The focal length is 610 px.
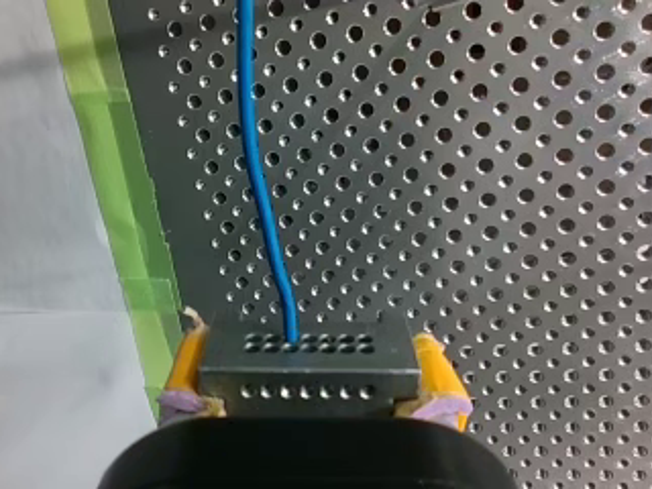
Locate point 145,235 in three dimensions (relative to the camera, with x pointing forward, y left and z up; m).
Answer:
(0.406, 0.121, 0.006)

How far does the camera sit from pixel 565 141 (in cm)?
33.0

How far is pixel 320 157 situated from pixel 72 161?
0.168 m

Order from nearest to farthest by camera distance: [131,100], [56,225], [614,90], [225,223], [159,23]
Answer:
[614,90], [159,23], [131,100], [225,223], [56,225]

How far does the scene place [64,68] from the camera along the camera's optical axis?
1.213ft

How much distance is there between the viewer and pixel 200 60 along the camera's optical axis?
351 mm

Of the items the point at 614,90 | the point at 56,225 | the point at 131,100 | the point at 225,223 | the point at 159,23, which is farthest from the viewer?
the point at 56,225

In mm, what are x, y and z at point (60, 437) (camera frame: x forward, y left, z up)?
(510, 225, -163)

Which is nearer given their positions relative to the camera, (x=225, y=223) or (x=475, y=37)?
(x=475, y=37)

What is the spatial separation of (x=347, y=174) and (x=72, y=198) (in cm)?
19.1

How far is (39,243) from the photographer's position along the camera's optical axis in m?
0.436

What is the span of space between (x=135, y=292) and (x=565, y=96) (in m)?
0.297

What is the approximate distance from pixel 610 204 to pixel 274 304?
210 mm

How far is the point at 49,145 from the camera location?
0.398 metres

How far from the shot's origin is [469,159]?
0.344 m

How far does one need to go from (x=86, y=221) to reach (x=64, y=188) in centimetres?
2.6

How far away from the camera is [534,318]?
0.378 m

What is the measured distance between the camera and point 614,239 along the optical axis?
0.346 metres

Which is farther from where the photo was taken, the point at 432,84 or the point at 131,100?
the point at 131,100

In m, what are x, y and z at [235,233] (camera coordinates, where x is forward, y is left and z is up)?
(0.391, 0.058, 0.007)

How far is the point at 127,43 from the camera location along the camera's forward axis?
35.5cm

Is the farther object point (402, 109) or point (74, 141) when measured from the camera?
point (74, 141)

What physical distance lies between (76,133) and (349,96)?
0.581 ft
